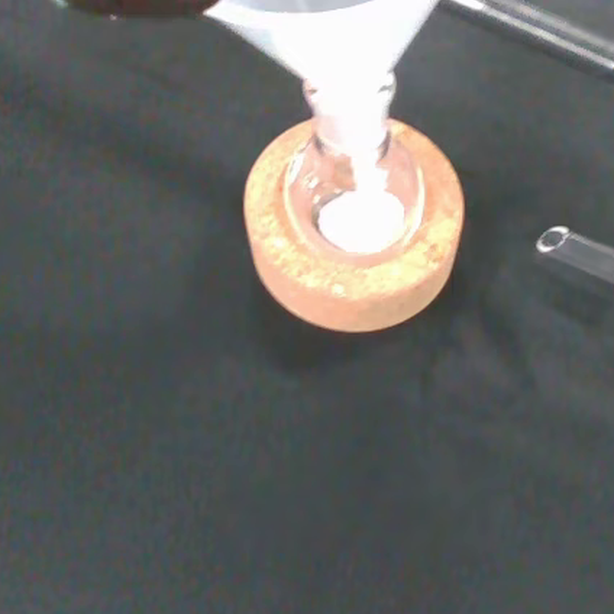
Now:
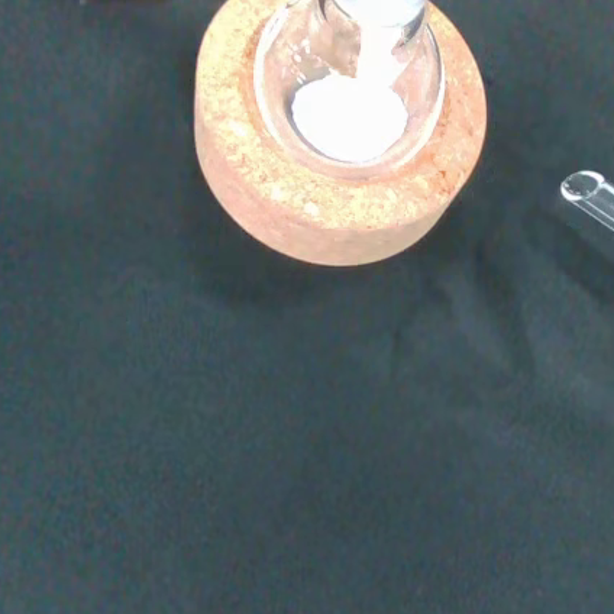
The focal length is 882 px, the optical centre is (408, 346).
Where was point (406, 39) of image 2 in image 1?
[381, 156]
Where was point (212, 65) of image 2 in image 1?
[255, 202]
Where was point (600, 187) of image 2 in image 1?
[566, 237]
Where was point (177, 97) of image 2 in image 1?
[237, 230]
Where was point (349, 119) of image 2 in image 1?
[357, 220]
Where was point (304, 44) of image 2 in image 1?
[311, 175]
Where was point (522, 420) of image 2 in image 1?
[532, 428]
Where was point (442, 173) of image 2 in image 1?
[433, 247]
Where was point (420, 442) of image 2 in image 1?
[452, 455]
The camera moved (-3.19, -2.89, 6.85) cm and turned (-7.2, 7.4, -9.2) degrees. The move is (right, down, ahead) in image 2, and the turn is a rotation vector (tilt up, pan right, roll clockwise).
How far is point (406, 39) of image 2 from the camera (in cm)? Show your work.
In image 1: (381, 156)
Lens distortion: small
With the camera's turn undone = (381, 156) rotated by (7.2, -7.4, 9.2) degrees = (305, 22)
Parallax in x = 305 - 406 = -101 px
Pixels from centre = 305 - 408 = -103 px
Depth = (focal length * move right - pixels from centre * move ahead) / parallax = (882 * (-3.19) - (-103) * 6.85) / (-101) = (-2813.58 - (-705.55)) / (-101) = -2108.03 / (-101) = 20.9 cm
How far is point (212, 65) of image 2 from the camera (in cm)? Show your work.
In image 1: (255, 202)
Lens distortion: small
With the camera's turn undone = (255, 202) rotated by (7.2, -7.4, 9.2) degrees = (164, 45)
Parallax in x = 164 - 212 = -48 px
Pixels from centre = 164 - 408 = -244 px
Depth = (focal length * move right - pixels from centre * move ahead) / parallax = (882 * (-3.19) - (-244) * 6.85) / (-48) = (-2813.58 - (-1671.4)) / (-48) = -1142.18 / (-48) = 23.8 cm
